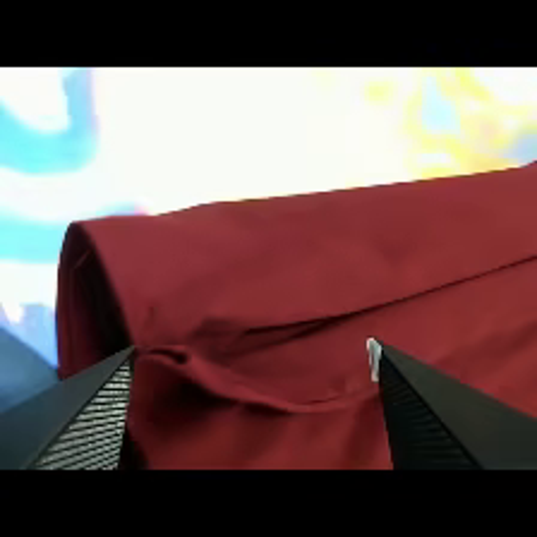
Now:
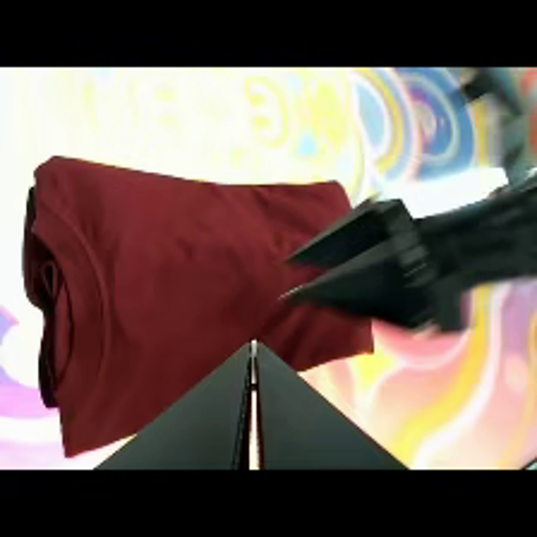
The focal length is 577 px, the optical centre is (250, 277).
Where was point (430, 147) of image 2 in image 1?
out of view
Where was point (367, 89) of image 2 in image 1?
out of view
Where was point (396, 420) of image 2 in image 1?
out of view
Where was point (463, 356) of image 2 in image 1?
out of view
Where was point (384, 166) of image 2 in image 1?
out of view
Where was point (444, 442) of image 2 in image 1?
out of view
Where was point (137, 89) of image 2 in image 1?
out of view
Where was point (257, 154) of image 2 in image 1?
out of view
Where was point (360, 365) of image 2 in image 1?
out of view
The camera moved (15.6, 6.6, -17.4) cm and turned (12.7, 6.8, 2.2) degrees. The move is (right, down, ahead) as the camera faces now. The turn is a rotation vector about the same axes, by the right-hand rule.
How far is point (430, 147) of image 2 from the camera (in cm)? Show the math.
In image 1: out of view, so can't triangulate
Estimated depth ≈ 68.7 cm
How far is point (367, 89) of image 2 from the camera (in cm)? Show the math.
In image 1: out of view, so can't triangulate
Estimated depth ≈ 65.8 cm
